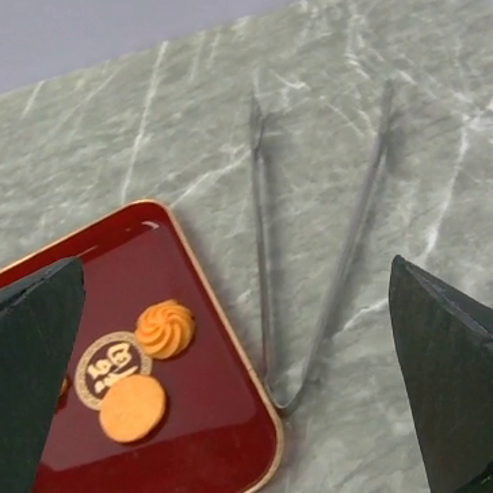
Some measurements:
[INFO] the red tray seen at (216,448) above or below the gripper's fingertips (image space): below
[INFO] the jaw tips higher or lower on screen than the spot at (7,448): higher
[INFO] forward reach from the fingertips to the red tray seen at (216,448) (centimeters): 1
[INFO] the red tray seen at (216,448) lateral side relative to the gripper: left
